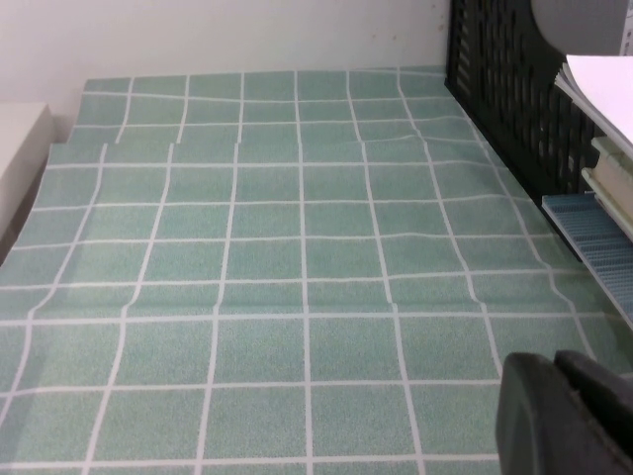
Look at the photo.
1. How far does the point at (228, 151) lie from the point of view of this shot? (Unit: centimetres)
46.8cm
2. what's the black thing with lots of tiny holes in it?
it looks like a black mesh panel, maybe the side of a desk organizer or file holder.
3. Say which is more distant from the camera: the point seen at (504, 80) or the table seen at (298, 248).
The point seen at (504, 80)
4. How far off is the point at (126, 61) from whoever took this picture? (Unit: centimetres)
55.7cm
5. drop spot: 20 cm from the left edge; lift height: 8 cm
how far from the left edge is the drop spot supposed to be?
the drop spot is set at 20 cm from the left edge.
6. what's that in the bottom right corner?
it's a dark, ridged gripper finger, most likely part of the robot or hand-held gripper itself.
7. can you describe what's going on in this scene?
a green surface with a grid of white lines fills most of the view, and it's mostly empty. on the right there's a black mesh panel with some papers or booklets beside it, and part of a dark gripper shows in the bottom corner. a pale wall runs along the back, with a white object at the left edge.
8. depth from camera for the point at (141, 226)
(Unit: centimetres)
40.0cm
